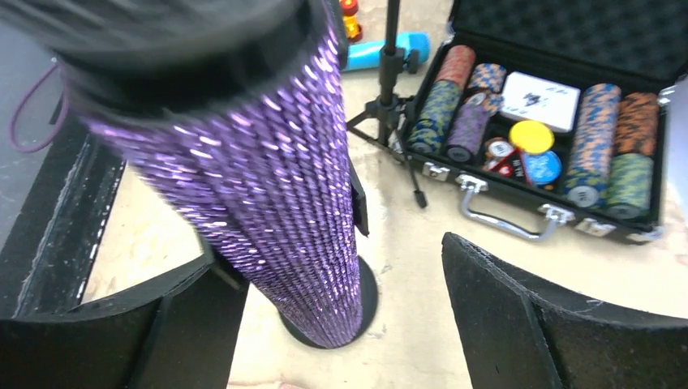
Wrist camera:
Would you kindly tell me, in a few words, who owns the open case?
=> Sorry, the photo can't show that.
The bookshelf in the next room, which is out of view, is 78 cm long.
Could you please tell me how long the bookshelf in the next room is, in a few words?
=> It is 78 cm long.
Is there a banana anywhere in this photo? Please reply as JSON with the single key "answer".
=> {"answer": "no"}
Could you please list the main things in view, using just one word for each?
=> Cylinder, tripod, case, chips, cable
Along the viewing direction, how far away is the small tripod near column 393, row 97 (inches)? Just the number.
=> 15.0
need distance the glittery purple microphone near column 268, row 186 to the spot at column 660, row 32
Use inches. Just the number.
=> 21.8
